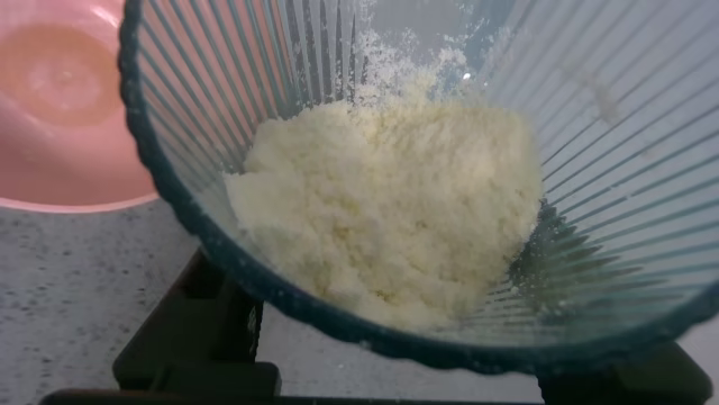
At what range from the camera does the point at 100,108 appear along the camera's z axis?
0.20 m

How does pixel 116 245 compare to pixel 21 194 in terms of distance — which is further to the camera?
pixel 116 245

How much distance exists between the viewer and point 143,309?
8.48 inches

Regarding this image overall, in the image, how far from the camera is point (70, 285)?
7.65 inches

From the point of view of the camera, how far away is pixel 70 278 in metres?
0.19

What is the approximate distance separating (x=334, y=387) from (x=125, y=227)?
203mm

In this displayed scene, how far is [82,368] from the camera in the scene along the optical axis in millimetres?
195

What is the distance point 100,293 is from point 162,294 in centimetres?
3.2

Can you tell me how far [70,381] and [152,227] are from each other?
90mm

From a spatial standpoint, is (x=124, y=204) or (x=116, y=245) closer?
(x=124, y=204)

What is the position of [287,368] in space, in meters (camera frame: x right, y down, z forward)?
(-0.053, 0.123, 0.277)

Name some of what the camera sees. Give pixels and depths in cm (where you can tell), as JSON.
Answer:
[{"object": "pink bowl", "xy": [56, 101], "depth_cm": 18.6}, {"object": "cup", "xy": [608, 134]}]

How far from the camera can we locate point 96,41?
19.9 cm

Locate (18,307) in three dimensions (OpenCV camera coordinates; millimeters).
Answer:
(-169, 51, 181)

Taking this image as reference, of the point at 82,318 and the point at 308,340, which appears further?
the point at 308,340

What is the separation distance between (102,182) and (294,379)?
0.645ft

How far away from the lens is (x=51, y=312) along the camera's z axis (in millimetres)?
189

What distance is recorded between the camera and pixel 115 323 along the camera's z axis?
8.11 inches
